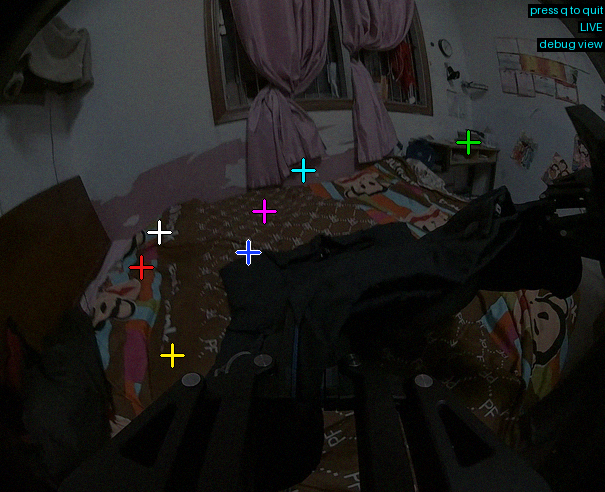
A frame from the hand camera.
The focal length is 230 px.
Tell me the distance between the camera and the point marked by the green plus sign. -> 144.9 cm
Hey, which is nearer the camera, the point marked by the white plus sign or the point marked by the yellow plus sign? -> The point marked by the yellow plus sign
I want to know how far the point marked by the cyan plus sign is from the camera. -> 138.9 cm
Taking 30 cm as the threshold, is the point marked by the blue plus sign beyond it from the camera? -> Yep
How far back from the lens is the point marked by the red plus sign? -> 75.2 cm
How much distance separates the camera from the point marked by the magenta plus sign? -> 104.1 cm
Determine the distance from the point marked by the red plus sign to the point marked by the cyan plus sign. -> 106.9 cm
